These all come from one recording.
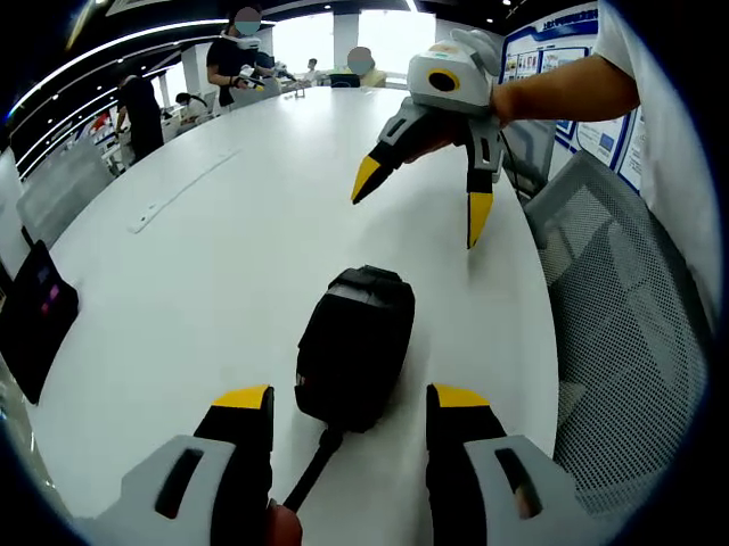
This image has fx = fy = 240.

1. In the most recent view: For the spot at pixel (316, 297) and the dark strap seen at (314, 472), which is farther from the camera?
The spot at pixel (316, 297)
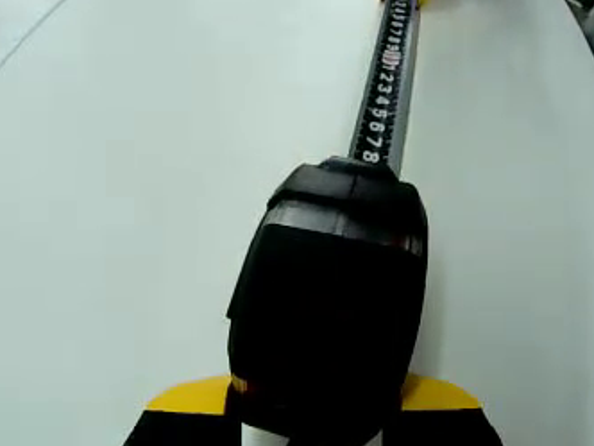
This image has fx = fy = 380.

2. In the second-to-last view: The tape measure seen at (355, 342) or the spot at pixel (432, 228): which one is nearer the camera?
The tape measure seen at (355, 342)
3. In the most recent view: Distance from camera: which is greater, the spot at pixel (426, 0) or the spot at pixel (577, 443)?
The spot at pixel (426, 0)
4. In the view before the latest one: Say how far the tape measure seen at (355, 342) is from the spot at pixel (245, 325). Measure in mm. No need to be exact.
136 millimeters
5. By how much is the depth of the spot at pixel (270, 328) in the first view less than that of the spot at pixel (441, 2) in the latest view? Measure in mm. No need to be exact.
83 millimeters
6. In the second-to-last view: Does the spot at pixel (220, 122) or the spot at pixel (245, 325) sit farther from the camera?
The spot at pixel (220, 122)
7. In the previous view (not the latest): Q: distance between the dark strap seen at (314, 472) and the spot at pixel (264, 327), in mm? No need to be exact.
123 millimeters
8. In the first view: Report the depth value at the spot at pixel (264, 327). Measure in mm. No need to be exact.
189 millimeters
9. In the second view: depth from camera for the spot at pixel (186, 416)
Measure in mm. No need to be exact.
86 millimeters
